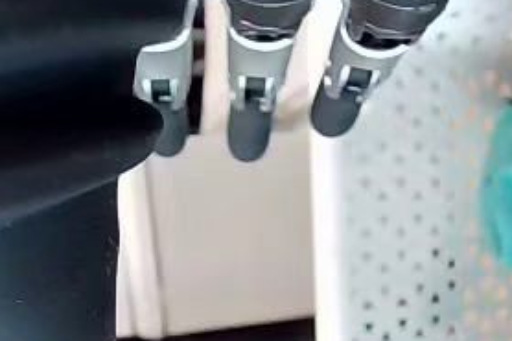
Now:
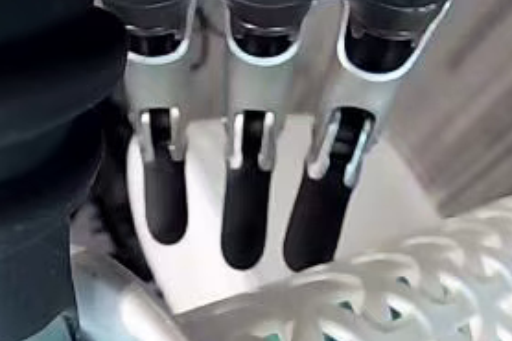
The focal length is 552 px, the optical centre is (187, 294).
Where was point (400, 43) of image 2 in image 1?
on the gripper
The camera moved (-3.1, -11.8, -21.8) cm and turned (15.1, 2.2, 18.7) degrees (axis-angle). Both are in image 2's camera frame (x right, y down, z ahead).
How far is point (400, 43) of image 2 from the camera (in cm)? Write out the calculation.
In image 1: it moves with the camera, so can't triangulate
Depth ~ 11.9 cm
